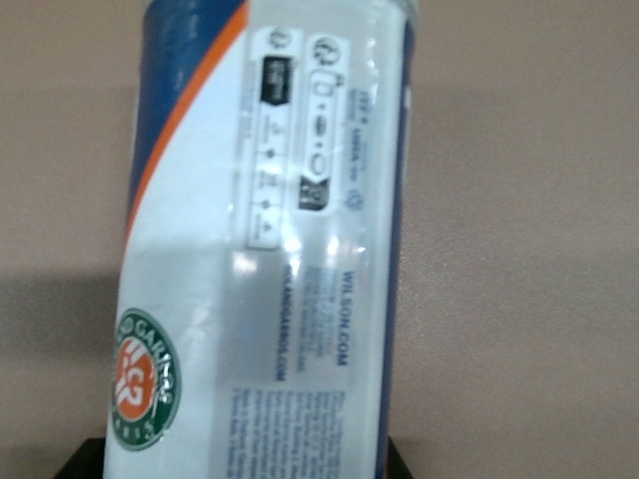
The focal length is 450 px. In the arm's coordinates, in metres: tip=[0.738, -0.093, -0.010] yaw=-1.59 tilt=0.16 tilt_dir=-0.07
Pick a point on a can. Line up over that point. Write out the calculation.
Can: pixel (251, 384)
Going straight down, the gripper lands at: (238, 445)
Error right in the picture ≈ 0.006 m
Error up in the picture ≈ 0.035 m
Picture right, in the arm's axes = (cos(yaw), sin(yaw)) = (cos(-1.59), sin(-1.59)) = (-0.019, -1.000)
Picture up, in the arm's axes = (-sin(yaw), cos(yaw)) = (1.000, -0.019)
Move = error right × picture right + error up × picture up = 0.006 × (-0.019, -1.000) + 0.035 × (1.000, -0.019) = (0.035, -0.007) m
New position = tip + move = (0.738, -0.093) + (0.035, -0.007) = (0.773, -0.100) m
Distance to move = √(0.035² + (-0.007)²) = 0.036 m
Lined up already (within 0.02 m)? 0.036 ≥ 0.02, so no
